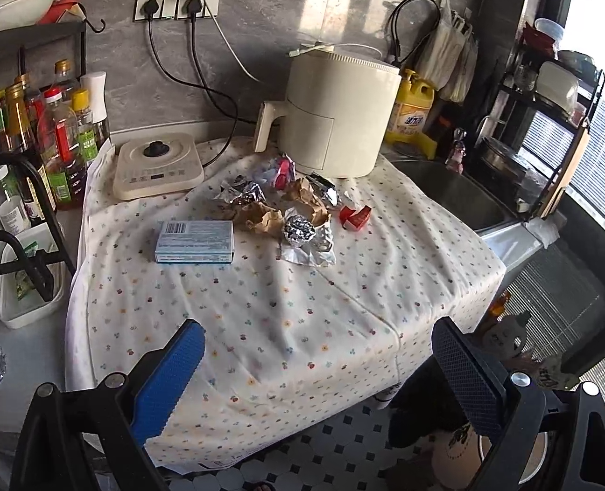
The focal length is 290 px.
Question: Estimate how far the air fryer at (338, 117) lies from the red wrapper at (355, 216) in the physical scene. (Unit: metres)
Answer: Around 0.186 metres, point to point.

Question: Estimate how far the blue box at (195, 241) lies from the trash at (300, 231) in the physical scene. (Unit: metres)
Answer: Around 0.144 metres, point to point.

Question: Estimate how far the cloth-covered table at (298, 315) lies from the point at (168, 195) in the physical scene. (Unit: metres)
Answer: Around 0.304 metres, point to point.

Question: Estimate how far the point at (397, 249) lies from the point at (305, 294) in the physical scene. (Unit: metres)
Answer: Around 0.190 metres, point to point.

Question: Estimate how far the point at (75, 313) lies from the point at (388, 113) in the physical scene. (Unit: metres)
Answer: Around 0.619 metres, point to point.

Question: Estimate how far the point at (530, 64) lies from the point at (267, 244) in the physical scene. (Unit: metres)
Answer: Around 0.963 metres, point to point.

